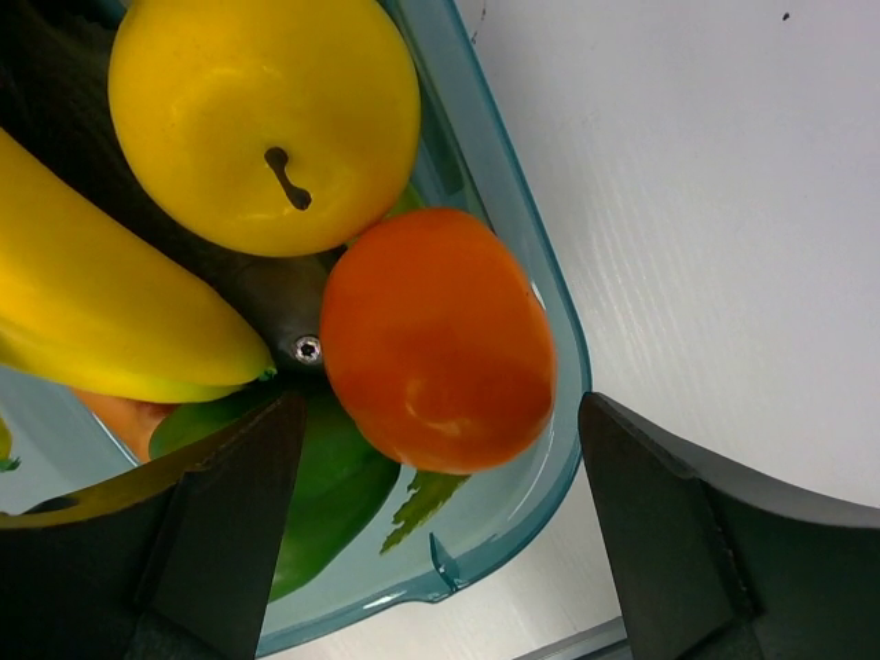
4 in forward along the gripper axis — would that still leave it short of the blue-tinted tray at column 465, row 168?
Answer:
No
